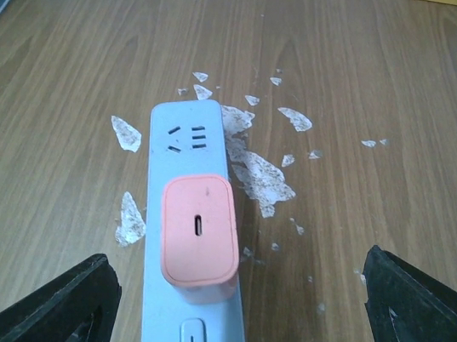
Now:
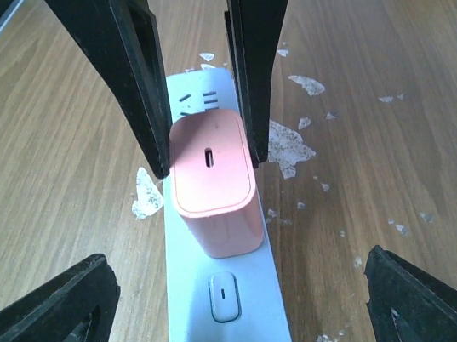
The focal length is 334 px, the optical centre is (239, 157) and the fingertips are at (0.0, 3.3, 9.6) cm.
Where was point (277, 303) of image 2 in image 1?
out of view
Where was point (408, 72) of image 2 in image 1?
[394, 117]
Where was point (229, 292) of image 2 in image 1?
[198, 339]
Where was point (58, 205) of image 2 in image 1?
[43, 224]
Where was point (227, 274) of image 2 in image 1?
[197, 321]
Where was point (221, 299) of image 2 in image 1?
out of view
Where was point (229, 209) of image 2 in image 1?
[212, 282]
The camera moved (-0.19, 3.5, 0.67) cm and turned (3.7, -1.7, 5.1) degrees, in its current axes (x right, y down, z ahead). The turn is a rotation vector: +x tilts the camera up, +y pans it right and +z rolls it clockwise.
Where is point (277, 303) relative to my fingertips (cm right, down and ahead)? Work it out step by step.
Match in image 1: out of view, so can't triangulate
Depth ≈ 12.4 cm
Right of the camera = (x - centre x) × depth / focal length = (277 - 239) × 12.4 / 334 = 1.4 cm
Down from the camera = (y - centre y) × depth / focal length = (303 - 157) × 12.4 / 334 = 5.4 cm
Offset = (right, down, depth) - fingertips = (1.4, 5.4, 12.4) - (0.0, 3.3, 9.6) = (1.4, 2.1, 2.8) cm
If I closed now, would that point be between the fingertips? no
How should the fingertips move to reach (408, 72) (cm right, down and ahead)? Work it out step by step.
Match in image 1: (394, 117)
Lens distortion: small
With the camera's turn undone = (394, 117) rotated by (-3.7, 1.7, -5.1) degrees = (402, 124)
Parallax in y = 124 - 72 = 52 px
Pixels from centre = 124 - 157 = -33 px
Depth = (focal length × move down - pixels from centre × move ahead) / parallax = (334 × 3.5 - (-33) × 0.67) / 52 = (1169 - (-22.11)) / 52 = 1191.11 / 52 = 22.9 cm
Right of the camera = (x - centre x) × depth / focal length = (408 - 239) × 22.9 / 334 = 11.6 cm
Down from the camera = (y - centre y) × depth / focal length = (72 - 157) × 22.9 / 334 = -5.8 cm
Offset = (right, down, depth) - fingertips = (11.6, -5.8, 22.9) - (0.0, 3.3, 9.6) = (11.6, -9.1, 13.3) cm
If I closed now, would that point be between the fingertips? no
